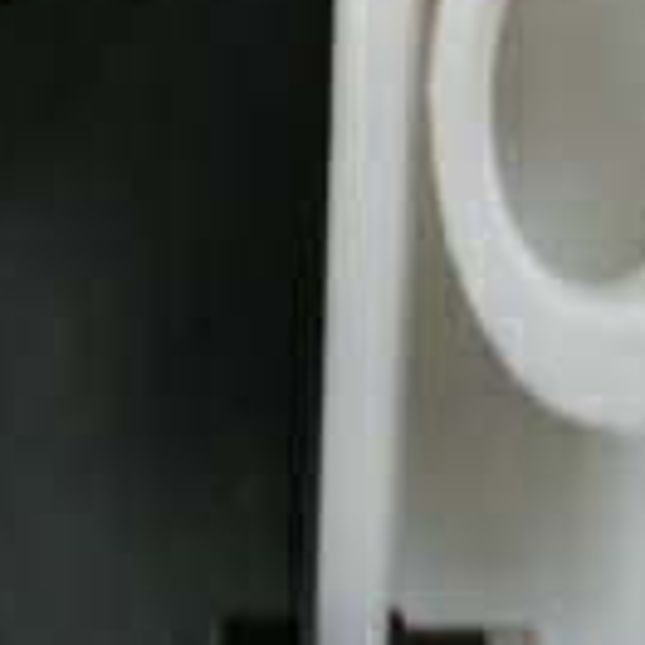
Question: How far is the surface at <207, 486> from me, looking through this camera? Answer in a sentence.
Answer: The range from the camera to the surface at <207, 486> is 0.112 m.

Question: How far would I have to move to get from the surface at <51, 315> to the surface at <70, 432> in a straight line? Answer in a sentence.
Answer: The surface at <51, 315> and the surface at <70, 432> are 0.010 m apart.

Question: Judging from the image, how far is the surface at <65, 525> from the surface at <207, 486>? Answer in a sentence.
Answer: The Euclidean distance from the surface at <65, 525> to the surface at <207, 486> measures 0.023 m.

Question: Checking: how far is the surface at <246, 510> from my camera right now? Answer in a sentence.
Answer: The camera is separated from the surface at <246, 510> by 0.112 m.

